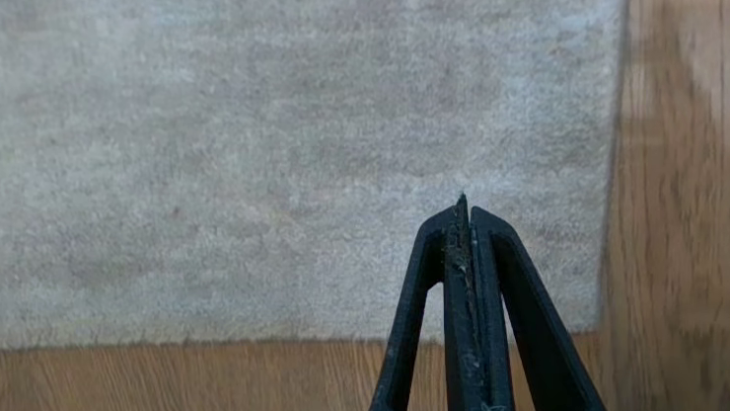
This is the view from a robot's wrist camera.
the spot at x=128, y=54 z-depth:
50.6 centimeters.
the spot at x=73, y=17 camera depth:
50.5 centimeters.
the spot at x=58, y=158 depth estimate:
52.7 centimeters.
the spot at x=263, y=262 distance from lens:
52.1 centimeters.
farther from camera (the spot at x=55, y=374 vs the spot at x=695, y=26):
The spot at x=55, y=374.
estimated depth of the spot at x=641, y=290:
50.5 centimeters.
